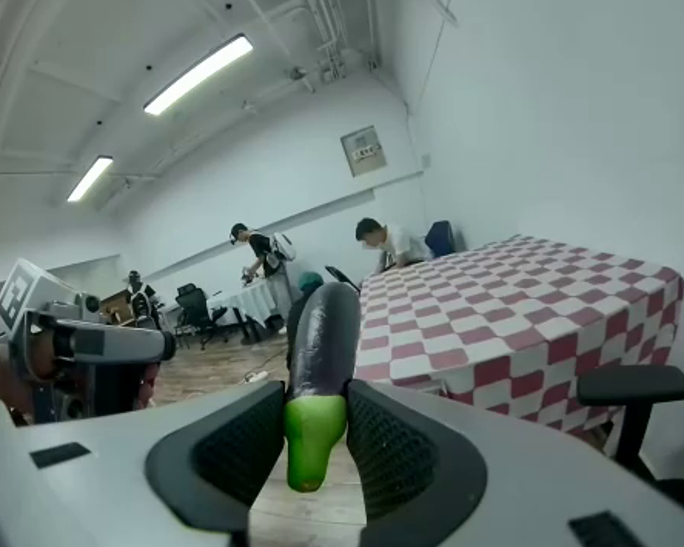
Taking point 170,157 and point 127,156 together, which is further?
point 170,157

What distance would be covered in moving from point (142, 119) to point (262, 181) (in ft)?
6.021

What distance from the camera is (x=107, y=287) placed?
362.7 centimetres

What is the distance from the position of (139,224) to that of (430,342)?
5.217 meters

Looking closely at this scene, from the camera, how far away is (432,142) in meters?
2.218

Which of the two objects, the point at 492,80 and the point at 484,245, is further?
the point at 484,245

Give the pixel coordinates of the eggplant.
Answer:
(325, 324)

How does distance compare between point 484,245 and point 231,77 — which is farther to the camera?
point 231,77

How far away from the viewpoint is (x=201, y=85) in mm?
1951

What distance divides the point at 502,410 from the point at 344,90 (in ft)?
11.495

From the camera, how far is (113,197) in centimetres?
308.4

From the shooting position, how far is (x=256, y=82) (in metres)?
2.307

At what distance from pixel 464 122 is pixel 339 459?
2.308 metres

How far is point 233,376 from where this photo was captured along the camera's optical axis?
2.155m

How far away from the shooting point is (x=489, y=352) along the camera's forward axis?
46.5 cm

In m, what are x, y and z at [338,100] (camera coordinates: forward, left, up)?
(2.651, 0.007, 2.281)

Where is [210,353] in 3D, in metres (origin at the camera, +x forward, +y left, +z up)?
(2.893, 1.839, -1.154)

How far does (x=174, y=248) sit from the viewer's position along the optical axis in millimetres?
3520
